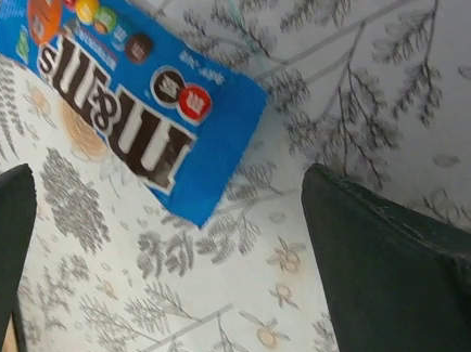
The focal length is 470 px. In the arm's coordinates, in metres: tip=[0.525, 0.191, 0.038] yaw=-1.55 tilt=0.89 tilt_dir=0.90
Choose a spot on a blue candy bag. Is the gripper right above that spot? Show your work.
Blue candy bag: at (168, 106)
Where the gripper would land: (202, 159)
Gap right in the image ≈ -0.014 m
Gap up in the image ≈ 0.016 m
Image right, in the arm's axes = (cos(yaw), sin(yaw)) = (cos(-1.55), sin(-1.55)) = (0.021, -1.000)
Image up, in the arm's axes = (-sin(yaw), cos(yaw)) = (1.000, 0.021)
Move = gap right × image right + gap up × image up = -0.014 × (0.021, -1.000) + 0.016 × (1.000, 0.021) = (0.016, 0.014) m
Target = tip + move = (0.525, 0.191) + (0.016, 0.014) = (0.541, 0.205) m
Length of the move = √(0.016² + 0.014²) = 0.021 m
Lined up (within 0.02 m)? 0.021 ≥ 0.02, so no
